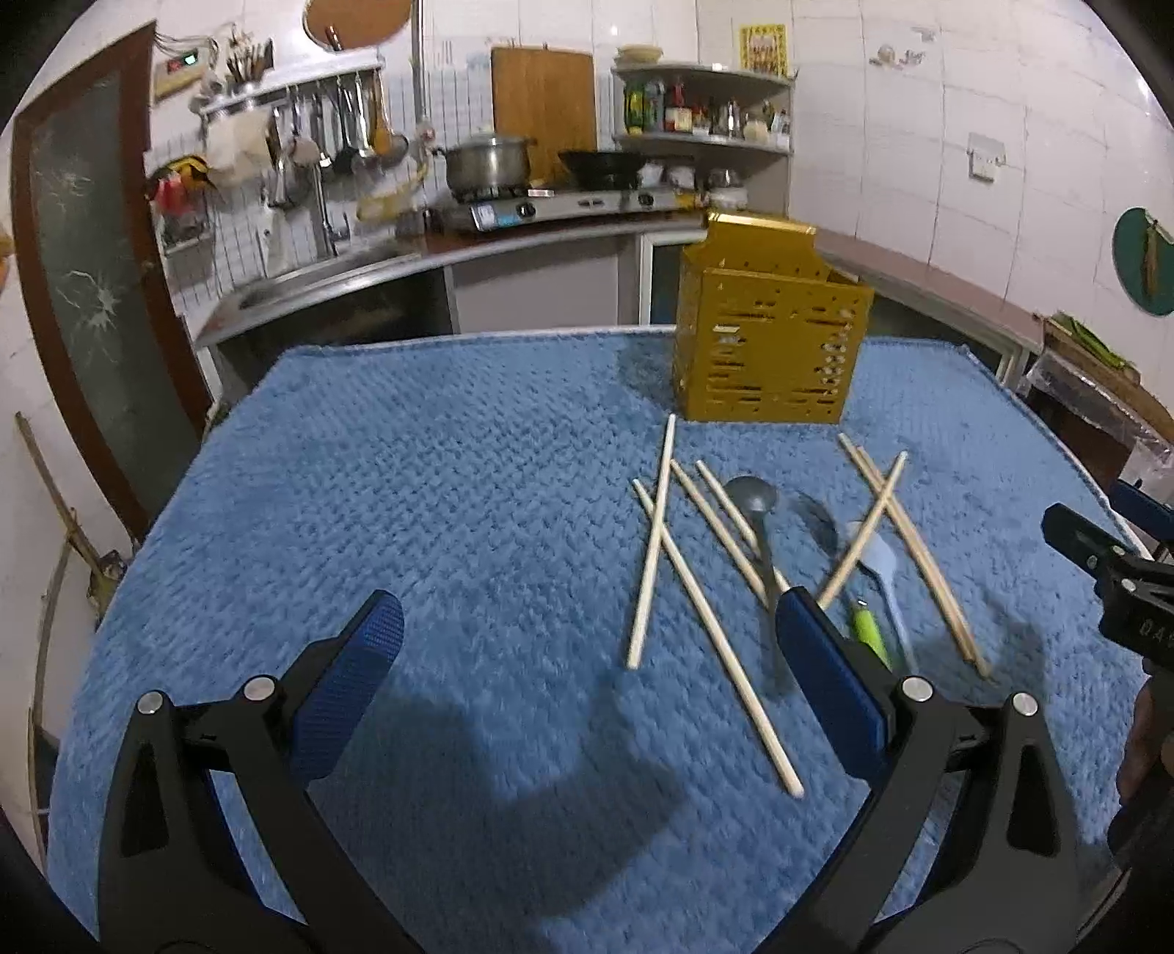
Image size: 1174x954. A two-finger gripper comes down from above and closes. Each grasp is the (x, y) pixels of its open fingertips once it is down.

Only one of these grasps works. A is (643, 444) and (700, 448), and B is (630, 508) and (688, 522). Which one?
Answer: B

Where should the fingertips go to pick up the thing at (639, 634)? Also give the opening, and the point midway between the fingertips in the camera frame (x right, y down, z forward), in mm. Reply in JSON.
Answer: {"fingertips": [[631, 520], [681, 525]], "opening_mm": 31, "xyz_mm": [43, 34, 274]}

